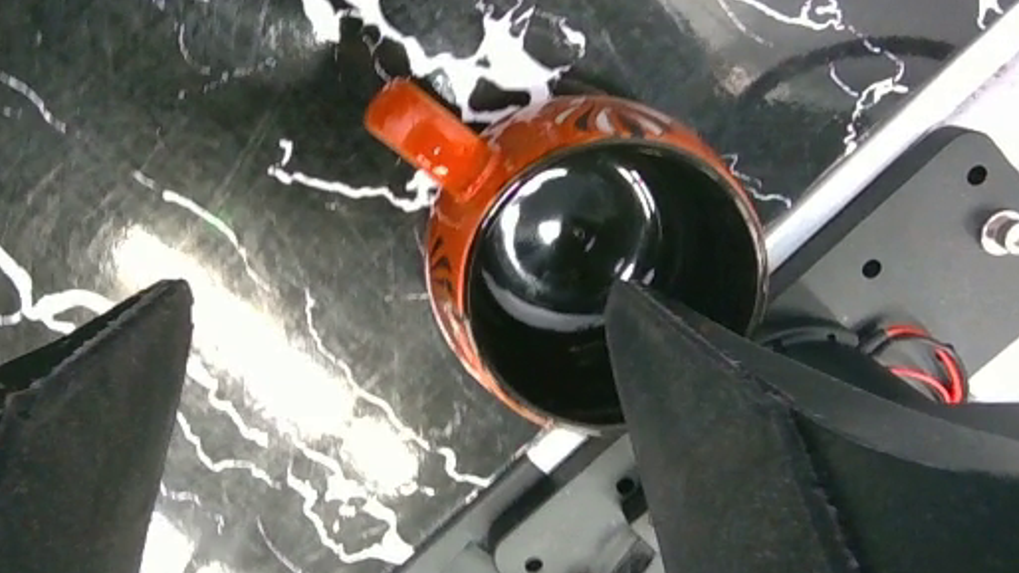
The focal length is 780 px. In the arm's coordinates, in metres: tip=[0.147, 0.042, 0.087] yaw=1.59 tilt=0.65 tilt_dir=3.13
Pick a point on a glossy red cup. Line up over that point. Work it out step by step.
Glossy red cup: at (591, 252)
Where the gripper would land: (396, 206)
Offset right in the image ≈ 0.056 m
Offset up in the image ≈ -0.012 m
Image right, in the arm's axes = (cos(yaw), sin(yaw)) = (cos(1.59), sin(1.59)) = (-0.019, 1.000)
Image up, in the arm's axes = (-sin(yaw), cos(yaw)) = (-1.000, -0.019)
Move = offset right × image right + offset up × image up = 0.056 × (-0.019, 1.000) + (-0.012) × (-1.000, -0.019) = (0.011, 0.056) m
Goal = tip + move = (0.147, 0.042) + (0.011, 0.056) = (0.158, 0.098) m
Length of the move = √(0.011² + 0.056²) = 0.057 m
Lined up before the move (within 0.02 m)? 0.057 ≥ 0.02, so no
